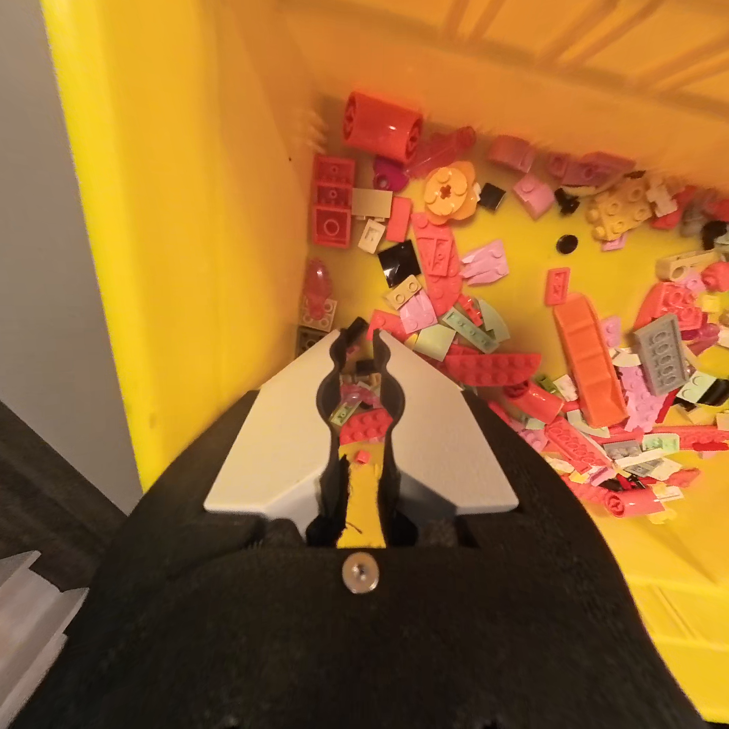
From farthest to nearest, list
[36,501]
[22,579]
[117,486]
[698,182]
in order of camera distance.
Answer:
[22,579] > [36,501] > [117,486] > [698,182]

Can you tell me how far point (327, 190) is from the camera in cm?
12.4

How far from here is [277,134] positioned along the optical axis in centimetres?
8.5

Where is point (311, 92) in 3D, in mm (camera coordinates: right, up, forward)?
(-17, 89, 100)

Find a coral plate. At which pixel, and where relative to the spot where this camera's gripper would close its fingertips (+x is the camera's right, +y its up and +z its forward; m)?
(493, 369), offset (0.064, -0.018, 0.001)

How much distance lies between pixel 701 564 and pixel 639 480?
5.6cm

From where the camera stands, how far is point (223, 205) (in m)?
0.069

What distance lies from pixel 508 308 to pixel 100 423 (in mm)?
252

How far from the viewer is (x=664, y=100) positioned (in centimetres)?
7.5

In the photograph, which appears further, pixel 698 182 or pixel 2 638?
pixel 2 638

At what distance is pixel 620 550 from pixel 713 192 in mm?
194

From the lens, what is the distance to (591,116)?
0.293 feet

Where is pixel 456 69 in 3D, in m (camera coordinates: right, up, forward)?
(0.024, 0.078, 0.081)

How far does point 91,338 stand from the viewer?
16.7 centimetres

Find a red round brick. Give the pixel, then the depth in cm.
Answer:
[381, 126], 10.7 cm

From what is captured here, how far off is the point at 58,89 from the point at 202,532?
0.563ft

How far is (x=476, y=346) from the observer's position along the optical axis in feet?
0.519

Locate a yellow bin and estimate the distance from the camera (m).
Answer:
(177, 197), 0.055 m

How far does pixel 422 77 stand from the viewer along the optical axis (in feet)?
0.288

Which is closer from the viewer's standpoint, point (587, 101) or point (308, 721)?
point (308, 721)
